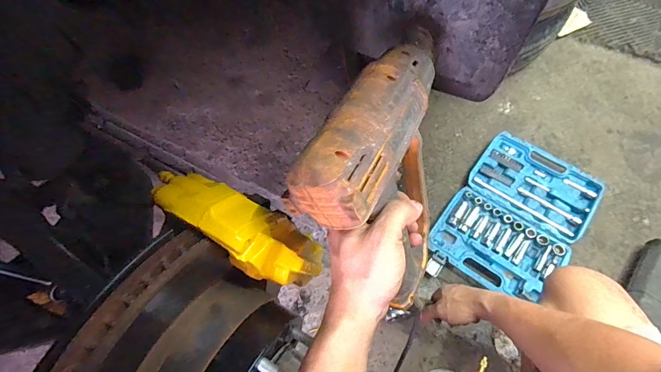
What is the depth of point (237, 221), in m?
0.322
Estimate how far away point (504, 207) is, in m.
0.832
